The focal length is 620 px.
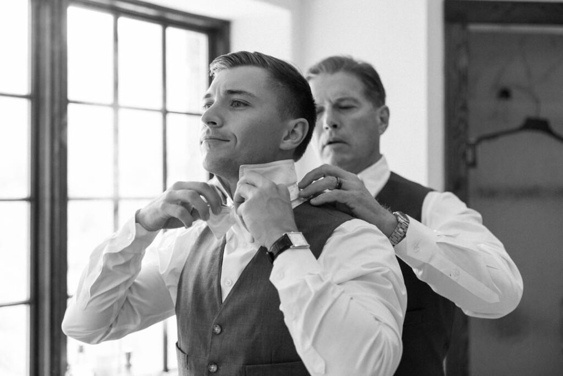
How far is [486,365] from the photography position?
9.18ft

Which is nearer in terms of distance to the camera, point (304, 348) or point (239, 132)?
point (304, 348)

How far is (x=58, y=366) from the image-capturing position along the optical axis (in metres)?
2.34

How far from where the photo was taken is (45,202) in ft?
7.62

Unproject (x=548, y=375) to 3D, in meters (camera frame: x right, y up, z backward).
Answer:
(1.22, -0.86, -2.82)

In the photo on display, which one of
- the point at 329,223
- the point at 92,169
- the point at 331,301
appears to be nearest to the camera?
the point at 331,301

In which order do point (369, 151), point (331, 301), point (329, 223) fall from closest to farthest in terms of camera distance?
point (331, 301) → point (329, 223) → point (369, 151)

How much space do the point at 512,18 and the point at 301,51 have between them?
0.98 metres

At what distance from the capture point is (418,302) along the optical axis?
1.82 m

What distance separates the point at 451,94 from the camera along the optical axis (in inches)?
107

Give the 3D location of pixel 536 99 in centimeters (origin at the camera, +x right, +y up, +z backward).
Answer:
(118, 41, -286)

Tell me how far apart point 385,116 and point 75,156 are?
48.4 inches

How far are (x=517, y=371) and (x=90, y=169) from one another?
2.09 metres

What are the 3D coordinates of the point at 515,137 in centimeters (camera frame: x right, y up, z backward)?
(109, 23, -287)

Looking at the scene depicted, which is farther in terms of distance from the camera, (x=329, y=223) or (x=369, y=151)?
(x=369, y=151)

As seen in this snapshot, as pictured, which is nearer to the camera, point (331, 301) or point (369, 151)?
point (331, 301)

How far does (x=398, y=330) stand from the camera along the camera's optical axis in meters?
1.17

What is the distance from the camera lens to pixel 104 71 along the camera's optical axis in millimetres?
2582

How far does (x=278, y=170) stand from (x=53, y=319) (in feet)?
4.38

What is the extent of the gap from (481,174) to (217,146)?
1.80m

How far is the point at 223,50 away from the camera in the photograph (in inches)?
120

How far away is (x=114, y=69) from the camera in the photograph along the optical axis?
2.62 meters

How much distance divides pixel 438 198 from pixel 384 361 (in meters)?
0.98
